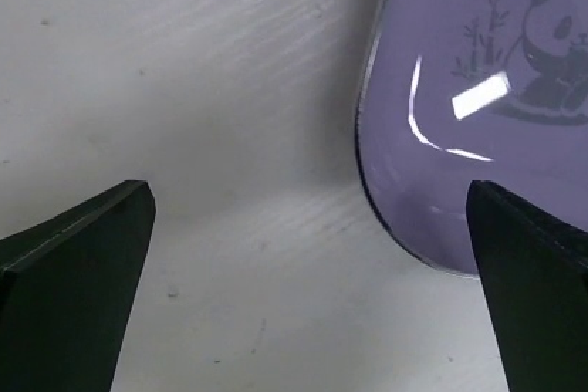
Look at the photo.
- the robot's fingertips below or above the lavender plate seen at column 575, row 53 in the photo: Below.
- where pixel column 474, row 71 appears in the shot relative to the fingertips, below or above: Above.
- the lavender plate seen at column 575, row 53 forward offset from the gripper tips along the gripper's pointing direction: 5.5 centimeters.
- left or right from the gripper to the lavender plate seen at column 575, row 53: Right.
